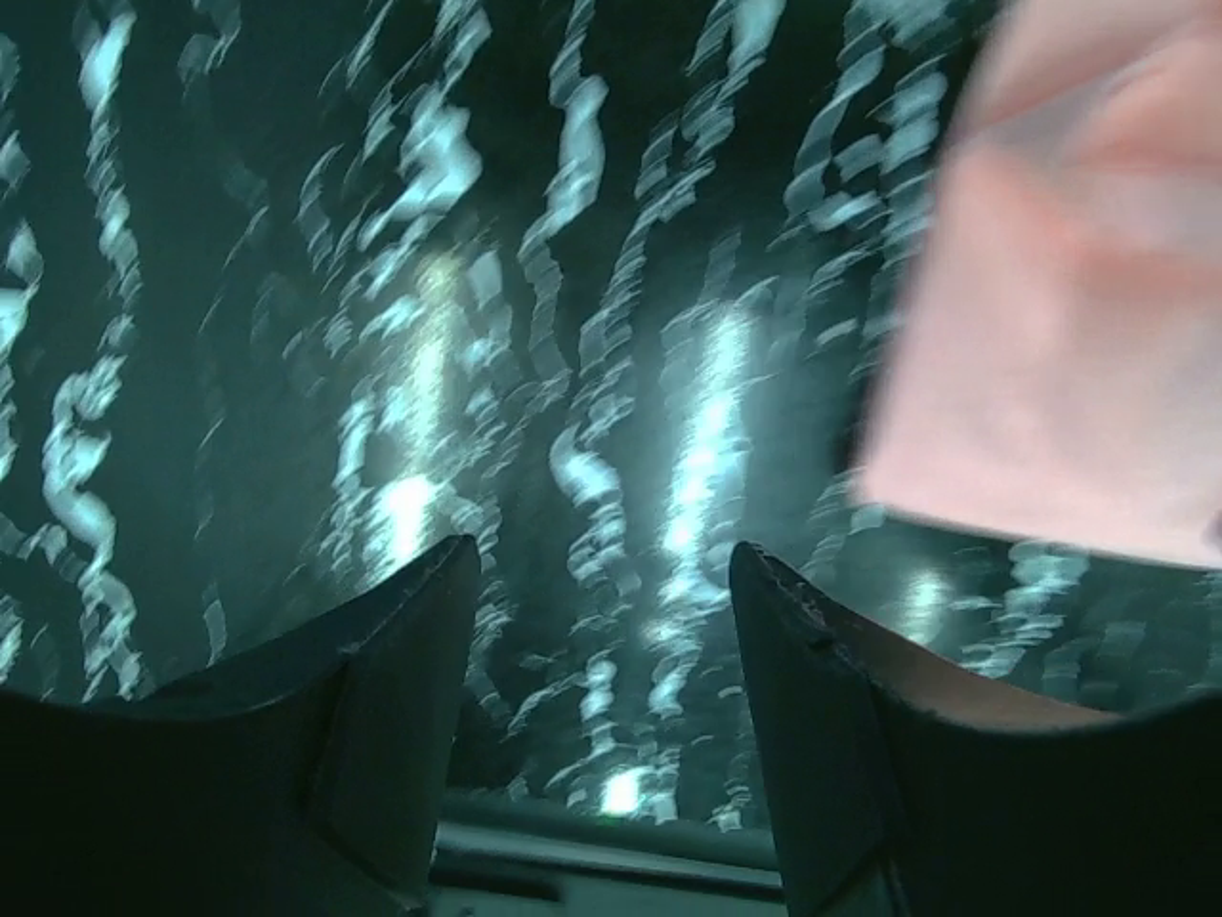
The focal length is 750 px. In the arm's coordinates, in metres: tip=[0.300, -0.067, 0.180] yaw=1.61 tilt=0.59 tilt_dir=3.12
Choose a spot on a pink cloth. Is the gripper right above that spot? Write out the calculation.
Pink cloth: at (1045, 405)
Spot straight below the gripper: (594, 402)
Offset right in the image ~ 0.189 m
Offset up in the image ~ 0.002 m
Image right, in the arm's axes = (cos(yaw), sin(yaw)) = (cos(1.61), sin(1.61)) = (-0.039, 0.999)
Image up, in the arm's axes = (-sin(yaw), cos(yaw)) = (-0.999, -0.039)
Move = offset right * image right + offset up * image up = 0.189 * (-0.039, 0.999) + 0.002 * (-0.999, -0.039) = (-0.009, 0.189) m
Goal = tip + move = (0.300, -0.067) + (-0.009, 0.189) = (0.291, 0.122) m
Distance to move = sqrt((-0.009)**2 + 0.189**2) = 0.189 m
Lined up (within 0.02 m)? 0.189 >= 0.02, so no
